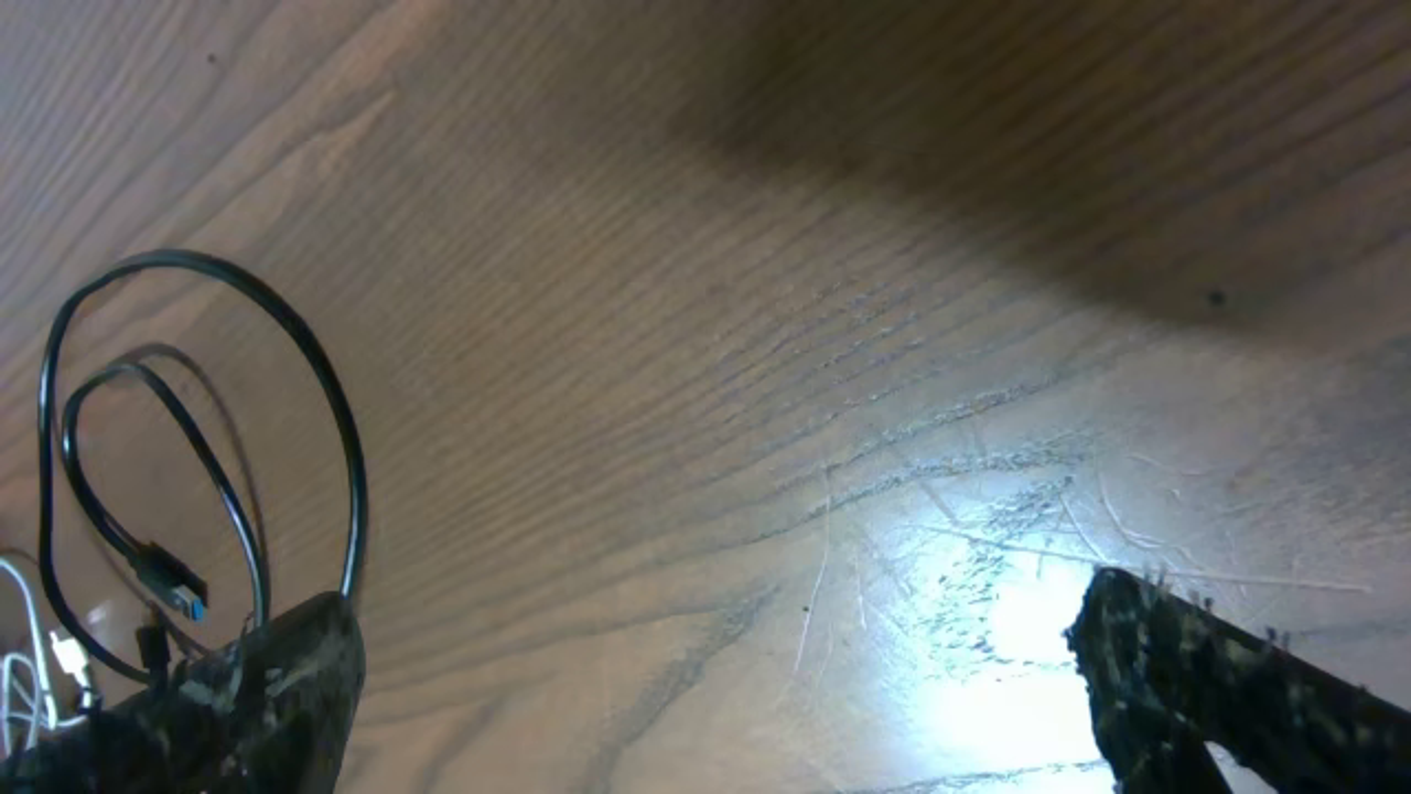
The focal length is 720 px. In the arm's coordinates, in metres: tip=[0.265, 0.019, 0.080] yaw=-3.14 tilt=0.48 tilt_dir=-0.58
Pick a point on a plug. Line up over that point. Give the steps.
Plug: at (173, 583)
Where the gripper would land: (848, 477)
Offset right in the picture ≈ -0.295 m
Offset up in the picture ≈ -0.087 m
Picture right, in the arm's axes = (cos(yaw), sin(yaw)) = (cos(-3.14), sin(-3.14)) = (-1.000, -0.002)
Picture up, in the arm's axes = (-sin(yaw), cos(yaw)) = (0.002, -1.000)
Move = offset right × picture right + offset up × picture up = -0.295 × (-1.000, -0.002) + (-0.087) × (0.002, -1.000) = (0.295, 0.088) m
Target = tip + move = (0.265, 0.019) + (0.295, 0.088) = (0.560, 0.107) m
Distance to move = √(0.295² + 0.088²) = 0.308 m
Lined up before moving (within 0.02 m)? 0.308 ≥ 0.02, so no
